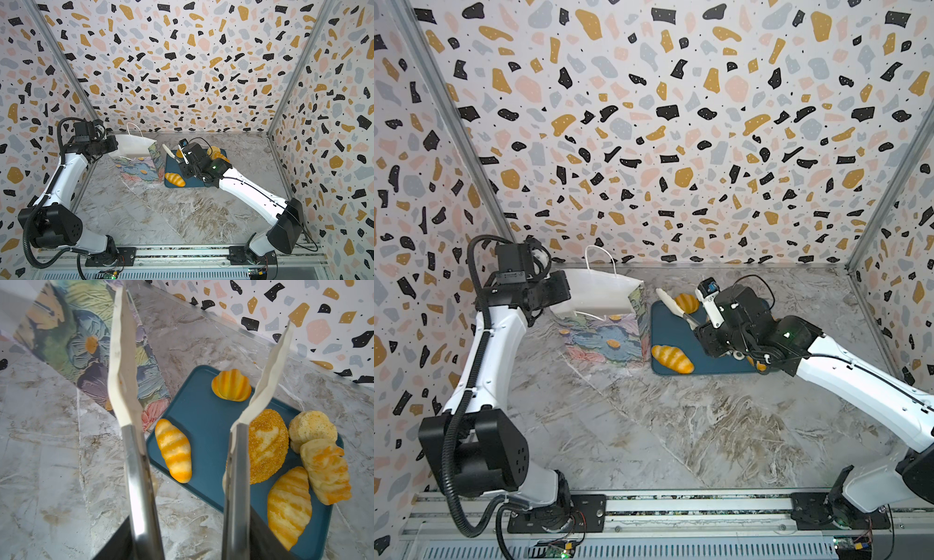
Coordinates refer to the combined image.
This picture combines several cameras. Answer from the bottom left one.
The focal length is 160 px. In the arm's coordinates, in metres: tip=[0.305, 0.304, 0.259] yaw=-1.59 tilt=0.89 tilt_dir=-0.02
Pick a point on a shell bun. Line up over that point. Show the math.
Shell bun: at (230, 384)
Where the gripper would land: (192, 498)
Offset right in the picture ≈ 0.087 m
Offset up in the picture ≈ 0.213 m
Picture right, in the arm's axes = (cos(yaw), sin(yaw)) = (cos(-1.59), sin(-1.59)) = (-0.019, -1.000)
Picture up, in the arm's axes = (-sin(yaw), cos(yaw)) = (1.000, -0.019)
Move = offset right * picture right + offset up * picture up = 0.087 * (-0.019, -1.000) + 0.213 * (1.000, -0.019) = (0.211, -0.091) m
Target = tip + move = (0.305, 0.304) + (0.211, -0.091) = (0.516, 0.213) m
Length of the move = sqrt(0.211^2 + (-0.091)^2) = 0.230 m
Lined up to begin with (within 0.02 m)? 0.230 >= 0.02, so no
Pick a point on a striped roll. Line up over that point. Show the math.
Striped roll: at (174, 449)
Where the gripper would land: (192, 498)
Offset right in the picture ≈ -0.035 m
Offset up in the picture ≈ 0.081 m
Picture right, in the arm's axes = (cos(yaw), sin(yaw)) = (cos(-1.59), sin(-1.59)) = (-0.019, -1.000)
Picture up, in the arm's axes = (-sin(yaw), cos(yaw)) = (1.000, -0.019)
Move = offset right * picture right + offset up * picture up = -0.035 * (-0.019, -1.000) + 0.081 * (1.000, -0.019) = (0.082, 0.033) m
Target = tip + move = (0.305, 0.304) + (0.082, 0.033) = (0.387, 0.337) m
Length of the move = sqrt(0.082^2 + 0.033^2) = 0.088 m
Lined up to begin with (within 0.02 m)? 0.088 >= 0.02, so no
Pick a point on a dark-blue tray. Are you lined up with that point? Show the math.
Dark-blue tray: at (203, 415)
Where the gripper would land: (192, 498)
Offset right in the picture ≈ 0.027 m
Offset up in the picture ≈ 0.166 m
Picture right, in the arm's axes = (cos(yaw), sin(yaw)) = (cos(-1.59), sin(-1.59)) = (-0.019, -1.000)
Picture up, in the arm's axes = (-sin(yaw), cos(yaw)) = (1.000, -0.019)
Move = offset right * picture right + offset up * picture up = 0.027 * (-0.019, -1.000) + 0.166 * (1.000, -0.019) = (0.165, -0.030) m
Target = tip + move = (0.305, 0.304) + (0.165, -0.030) = (0.470, 0.274) m
Length of the move = sqrt(0.165^2 + (-0.030)^2) = 0.168 m
Lined up (within 0.02 m)? 0.168 >= 0.02, so no
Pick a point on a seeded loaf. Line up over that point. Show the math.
Seeded loaf: at (267, 447)
Where the gripper would land: (192, 498)
Offset right in the picture ≈ 0.137 m
Offset up in the picture ≈ 0.080 m
Picture right, in the arm's axes = (cos(yaw), sin(yaw)) = (cos(-1.59), sin(-1.59)) = (-0.019, -1.000)
Picture up, in the arm's axes = (-sin(yaw), cos(yaw)) = (1.000, -0.019)
Move = offset right * picture right + offset up * picture up = 0.137 * (-0.019, -1.000) + 0.080 * (1.000, -0.019) = (0.077, -0.139) m
Target = tip + move = (0.305, 0.304) + (0.077, -0.139) = (0.382, 0.165) m
Length of the move = sqrt(0.077^2 + (-0.139)^2) = 0.159 m
Lined up to begin with (within 0.02 m)? 0.159 >= 0.02, so no
